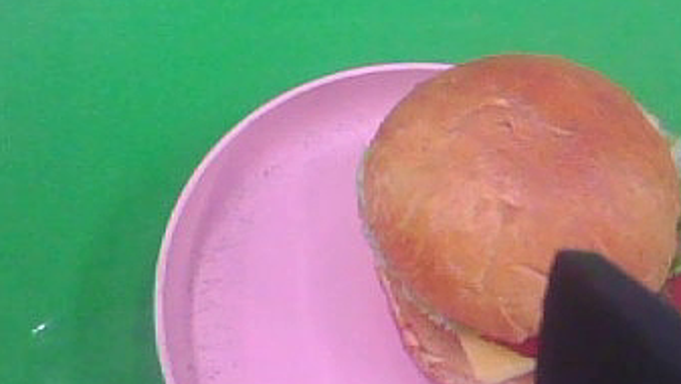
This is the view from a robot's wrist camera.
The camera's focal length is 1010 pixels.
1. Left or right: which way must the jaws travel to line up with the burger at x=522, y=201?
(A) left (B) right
B
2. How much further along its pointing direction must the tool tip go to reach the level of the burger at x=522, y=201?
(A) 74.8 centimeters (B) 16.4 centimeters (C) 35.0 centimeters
B
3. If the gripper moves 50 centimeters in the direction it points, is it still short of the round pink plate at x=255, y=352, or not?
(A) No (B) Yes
A
